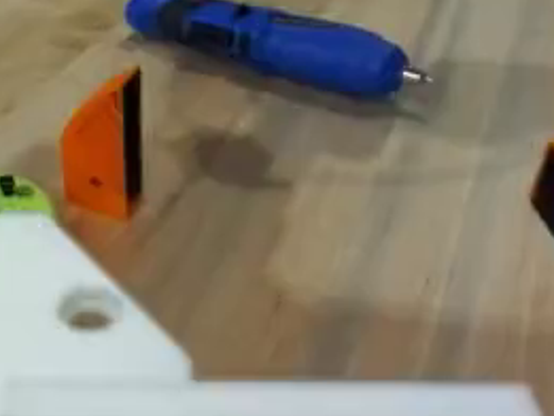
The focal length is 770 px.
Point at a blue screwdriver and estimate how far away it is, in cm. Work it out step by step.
Position in the image: (321, 54)
Opposite edges: (125, 11), (430, 77)
Size in the image = √((430 − 125)² + (77 − 11)²) = 312 px
True size ≈ 22.2 cm
Depth = focal length × true size ÷ size in the image = 770 × 22.2 ÷ 312 = 54.8 cm
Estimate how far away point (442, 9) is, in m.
0.645
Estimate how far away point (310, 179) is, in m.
0.453
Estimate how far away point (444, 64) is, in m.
0.568
